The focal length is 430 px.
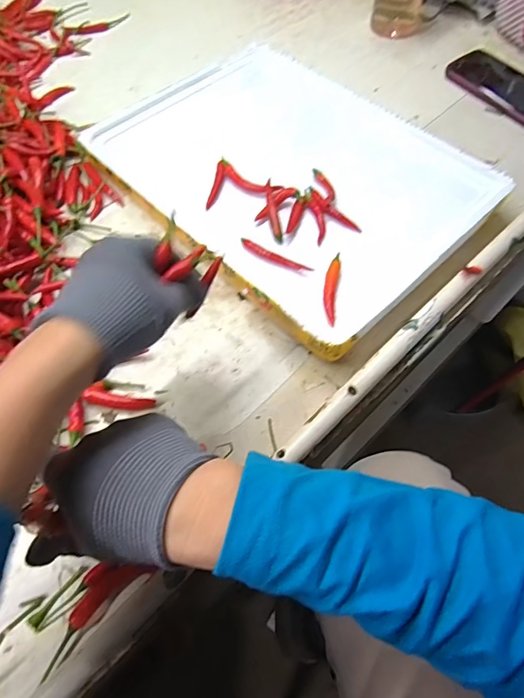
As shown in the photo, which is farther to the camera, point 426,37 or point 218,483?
point 426,37

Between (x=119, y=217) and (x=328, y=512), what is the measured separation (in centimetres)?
40.3

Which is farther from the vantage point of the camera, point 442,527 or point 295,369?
point 295,369

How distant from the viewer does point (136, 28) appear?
2.215 feet

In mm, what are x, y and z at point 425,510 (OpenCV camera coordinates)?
(89, 89, 237)

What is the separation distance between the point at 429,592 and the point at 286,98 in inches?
22.21

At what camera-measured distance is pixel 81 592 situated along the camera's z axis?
1.041 ft

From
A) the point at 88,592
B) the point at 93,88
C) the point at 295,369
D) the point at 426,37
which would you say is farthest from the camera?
the point at 426,37

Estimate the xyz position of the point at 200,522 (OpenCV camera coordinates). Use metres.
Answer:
(-0.032, 0.090, 0.223)

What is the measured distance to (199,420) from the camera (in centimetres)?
37.7

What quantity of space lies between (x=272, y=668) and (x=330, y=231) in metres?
0.870

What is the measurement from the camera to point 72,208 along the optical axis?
19.38 inches

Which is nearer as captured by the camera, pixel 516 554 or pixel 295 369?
pixel 516 554

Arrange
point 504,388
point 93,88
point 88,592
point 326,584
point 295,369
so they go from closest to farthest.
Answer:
point 326,584 < point 88,592 < point 295,369 < point 93,88 < point 504,388

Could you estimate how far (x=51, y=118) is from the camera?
54.5 centimetres

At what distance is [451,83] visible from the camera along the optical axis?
60.3cm

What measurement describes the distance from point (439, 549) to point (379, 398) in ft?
0.591

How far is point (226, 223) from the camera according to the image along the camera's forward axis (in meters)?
0.457

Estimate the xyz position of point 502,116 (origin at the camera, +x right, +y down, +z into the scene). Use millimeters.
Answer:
(311, -302, 566)

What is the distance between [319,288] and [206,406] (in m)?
0.150

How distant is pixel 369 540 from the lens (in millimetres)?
223

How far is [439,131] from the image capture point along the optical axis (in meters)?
0.562

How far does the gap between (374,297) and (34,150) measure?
41.2 centimetres
